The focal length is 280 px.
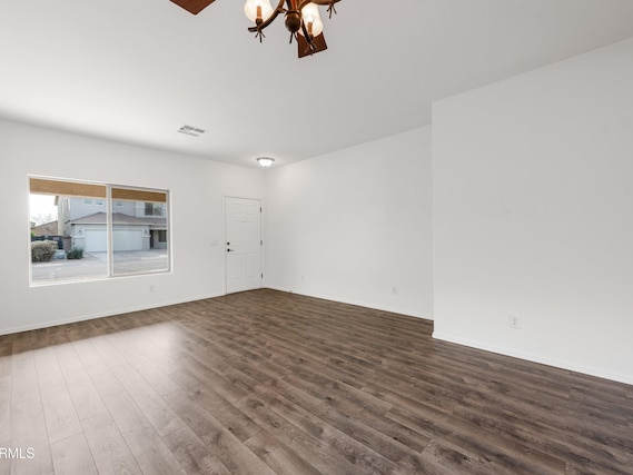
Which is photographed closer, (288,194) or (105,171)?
(105,171)

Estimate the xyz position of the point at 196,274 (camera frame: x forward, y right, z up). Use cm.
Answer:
(552, -240, -73)

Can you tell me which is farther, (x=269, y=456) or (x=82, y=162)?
(x=82, y=162)

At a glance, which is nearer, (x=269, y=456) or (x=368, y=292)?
(x=269, y=456)

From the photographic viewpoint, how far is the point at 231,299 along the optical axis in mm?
5560

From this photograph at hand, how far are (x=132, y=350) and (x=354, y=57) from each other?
3.83 m

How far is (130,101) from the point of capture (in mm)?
3161

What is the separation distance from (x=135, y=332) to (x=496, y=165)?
4.89 m

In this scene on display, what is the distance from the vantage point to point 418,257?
4.33 meters

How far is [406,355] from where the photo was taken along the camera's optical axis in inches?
118

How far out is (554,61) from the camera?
107 inches

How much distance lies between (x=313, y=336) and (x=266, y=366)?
92cm

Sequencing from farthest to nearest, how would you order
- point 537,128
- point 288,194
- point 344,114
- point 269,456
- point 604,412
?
point 288,194, point 344,114, point 537,128, point 604,412, point 269,456

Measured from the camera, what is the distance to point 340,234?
537 cm

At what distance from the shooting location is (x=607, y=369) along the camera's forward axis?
2521 millimetres

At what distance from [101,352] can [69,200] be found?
2.61m

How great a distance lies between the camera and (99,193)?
450 centimetres

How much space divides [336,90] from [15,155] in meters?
4.34

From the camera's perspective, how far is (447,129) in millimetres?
3363

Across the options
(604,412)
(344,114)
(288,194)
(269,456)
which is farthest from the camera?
(288,194)

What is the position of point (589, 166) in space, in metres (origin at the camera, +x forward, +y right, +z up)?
(2.60, 2.47, 0.65)

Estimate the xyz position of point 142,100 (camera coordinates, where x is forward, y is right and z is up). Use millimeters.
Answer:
(3137, -1978, 1556)

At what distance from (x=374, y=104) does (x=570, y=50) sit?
70.8 inches
